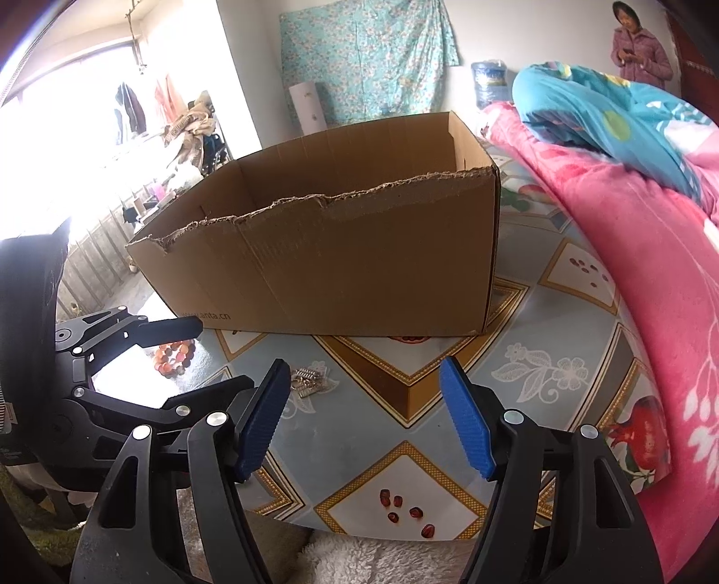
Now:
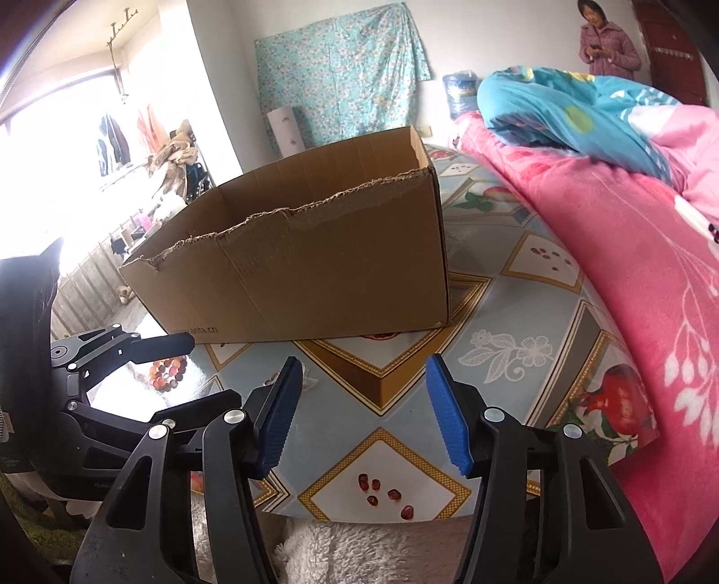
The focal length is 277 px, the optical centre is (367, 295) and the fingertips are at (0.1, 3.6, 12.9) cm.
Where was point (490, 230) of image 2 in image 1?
[527, 232]
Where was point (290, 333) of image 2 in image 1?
[311, 327]
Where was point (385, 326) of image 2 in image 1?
[415, 329]
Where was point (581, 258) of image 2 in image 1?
[616, 275]
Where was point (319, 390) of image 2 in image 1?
[340, 393]
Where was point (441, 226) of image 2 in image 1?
[495, 230]
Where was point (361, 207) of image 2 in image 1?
[412, 202]
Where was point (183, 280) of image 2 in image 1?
[194, 263]
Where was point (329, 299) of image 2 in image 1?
[359, 298]
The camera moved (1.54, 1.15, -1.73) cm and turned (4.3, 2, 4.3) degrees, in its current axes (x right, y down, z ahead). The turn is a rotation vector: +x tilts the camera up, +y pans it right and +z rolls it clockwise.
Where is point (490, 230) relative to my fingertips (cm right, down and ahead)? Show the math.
In image 1: (527, 232)
Lens distortion: too large to triangulate
Depth by eye ≈ 24.5 cm
Right of the camera ≈ 12.0 cm
Down from the camera ≈ -6.3 cm
Offset = (right, down, depth) − fingertips = (12.0, -6.3, 24.5) − (0.1, 3.6, 12.9) = (11.9, -9.9, 11.6) cm
Between the fingers? no
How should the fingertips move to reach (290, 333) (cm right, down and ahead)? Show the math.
In image 1: (311, 327)
Lens distortion: small
Corrected for the turn = (311, 327) rotated by (-4.3, -2, -4.3) degrees = (304, 353)
Parallax in y = 353 − 333 = 20 px
Pixels from centre = 353 − 295 = 58 px
Depth = (focal length × move down − pixels from centre × move ahead) / parallax = (277 × 1.15 − 58 × (-1.73)) / 20 = (318.55 − (-100.34)) / 20 = 418.89 / 20 = 20.9 cm
Right of the camera ≈ -6.0 cm
Down from the camera ≈ 3.0 cm
Offset = (right, down, depth) − fingertips = (-6.0, 3.0, 20.9) − (0.1, 3.6, 12.9) = (-6.1, -0.6, 8.0) cm
Between the fingers? no
